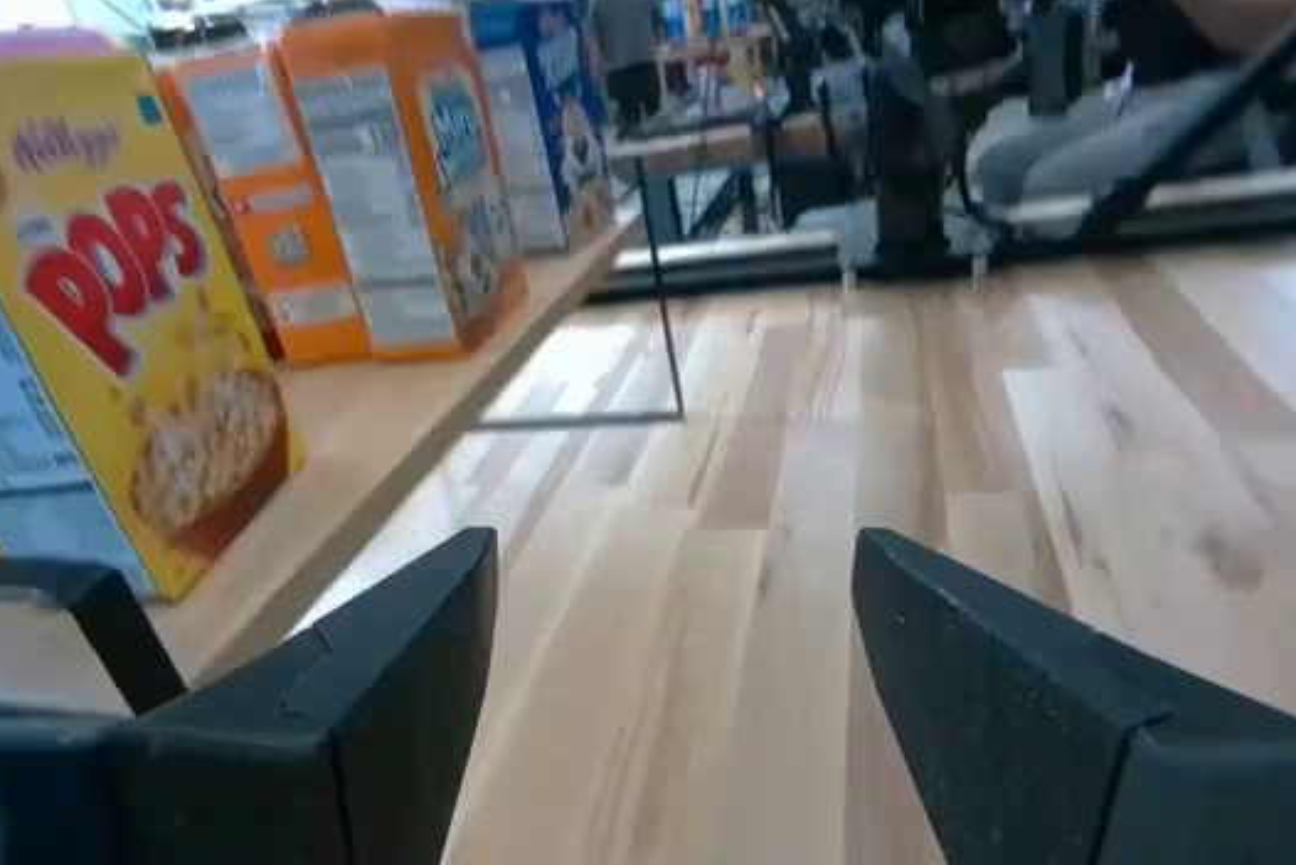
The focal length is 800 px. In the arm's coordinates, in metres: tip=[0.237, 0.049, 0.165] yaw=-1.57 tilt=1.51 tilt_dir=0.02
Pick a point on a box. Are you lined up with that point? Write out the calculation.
Box: pixel (30, 277)
Going straight down, the gripper lands: below the picture
Offset right in the picture ~ -0.123 m
Offset up in the picture ~ 0.068 m
Picture right, in the arm's axes = (cos(yaw), sin(yaw)) = (cos(-1.57), sin(-1.57)) = (0.001, -1.000)
Picture up, in the arm's axes = (-sin(yaw), cos(yaw)) = (1.000, 0.001)
Move = offset right * picture right + offset up * picture up = -0.123 * (0.001, -1.000) + 0.068 * (1.000, 0.001) = (0.068, 0.123) m
Target = tip + move = (0.237, 0.049) + (0.068, 0.123) = (0.305, 0.172) m
Length of the move = sqrt(0.068**2 + 0.123**2) = 0.141 m
Lined up (within 0.02 m)? 0.141 >= 0.02, so no
